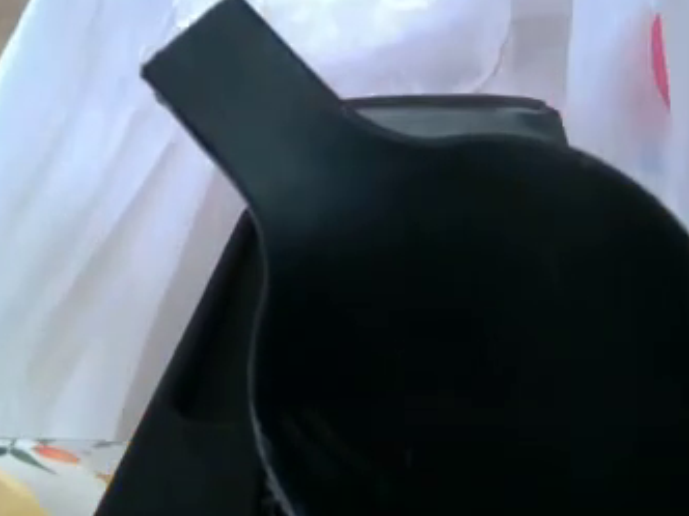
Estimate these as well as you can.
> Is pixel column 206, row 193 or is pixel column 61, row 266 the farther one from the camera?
Pixel column 206, row 193.
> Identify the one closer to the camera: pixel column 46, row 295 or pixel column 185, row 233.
Pixel column 46, row 295.
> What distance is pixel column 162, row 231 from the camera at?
24.3 cm.
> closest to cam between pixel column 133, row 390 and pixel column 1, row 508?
Pixel column 1, row 508.
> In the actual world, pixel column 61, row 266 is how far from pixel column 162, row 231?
4.0 cm.
